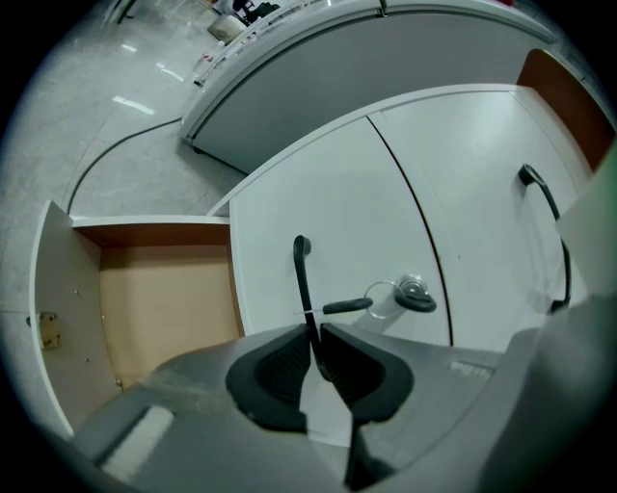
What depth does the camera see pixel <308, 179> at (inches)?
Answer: 4.5 in.
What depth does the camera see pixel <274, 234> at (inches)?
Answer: 5.0 in.
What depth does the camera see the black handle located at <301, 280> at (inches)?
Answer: 4.2 in.
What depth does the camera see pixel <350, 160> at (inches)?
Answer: 3.9 in.
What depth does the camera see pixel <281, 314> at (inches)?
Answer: 4.6 in.
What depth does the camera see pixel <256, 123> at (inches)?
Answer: 13.6 in.
